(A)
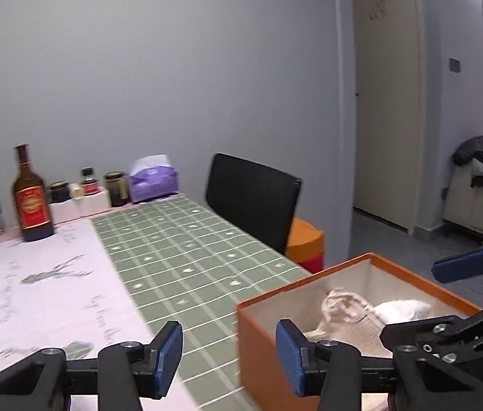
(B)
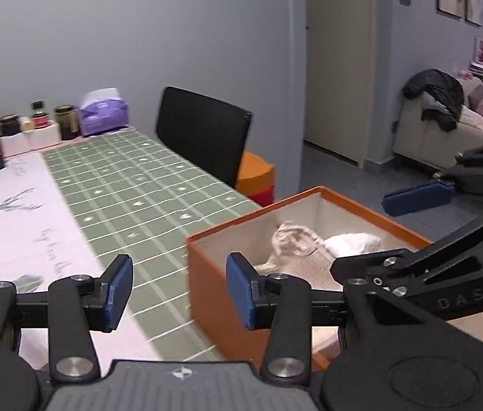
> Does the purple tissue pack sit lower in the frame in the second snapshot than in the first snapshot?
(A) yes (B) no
(B)
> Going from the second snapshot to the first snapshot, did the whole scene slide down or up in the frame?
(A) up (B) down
(B)
